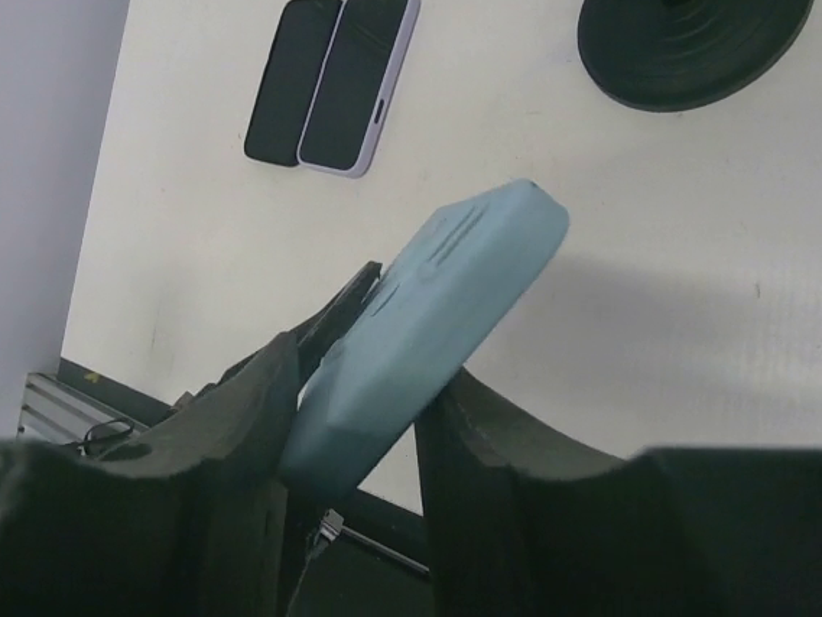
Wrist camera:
### The phone @ (374, 28) sits on which side of the fingers, left or right?
right

### Teleop check — nudging the hand 8 in forward, would it still be short of the phone @ (374, 28)? True or false?
true

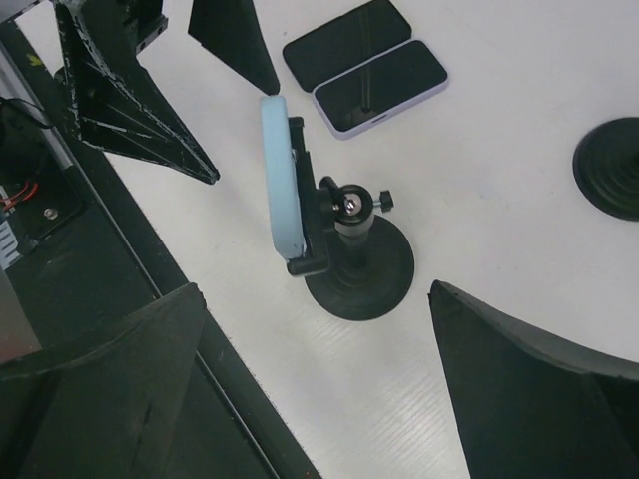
### The phone stand @ (606, 155) sits on which side of the fingers, left or right?
right

### Teleop check — nudging the hand 15 in forward, would it still be short of the phone stand @ (606, 155)? True or false?
false

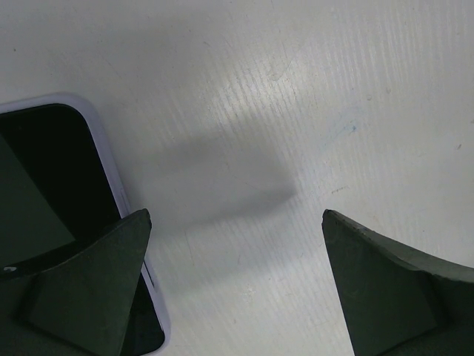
### The phone @ (56, 159) sits on which side of the fingers, left or right?
left

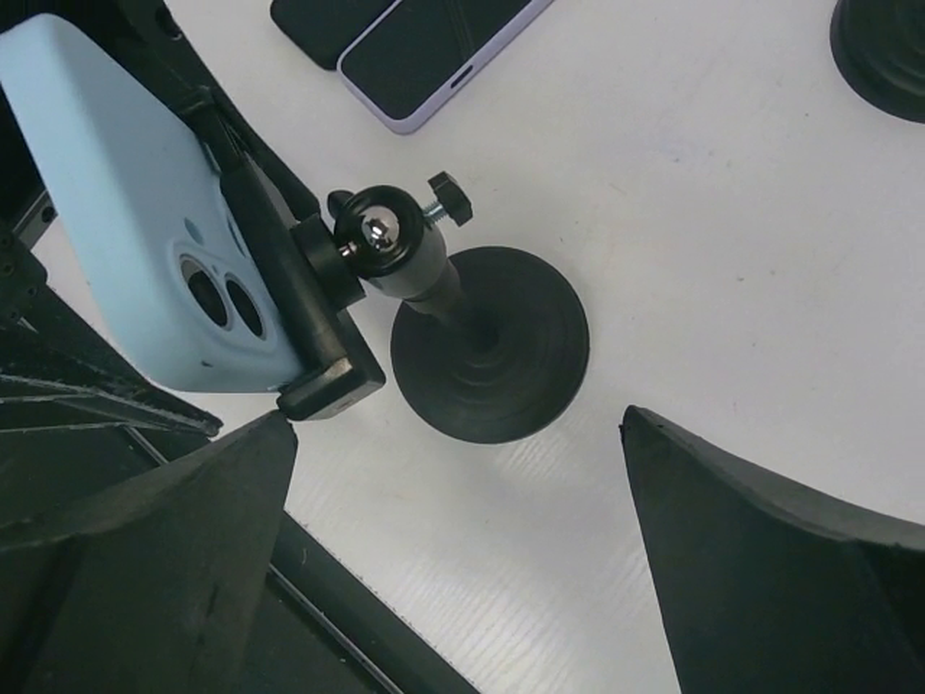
### The clamp stand @ (489, 333) sits on which side of the fingers, left or right?
right

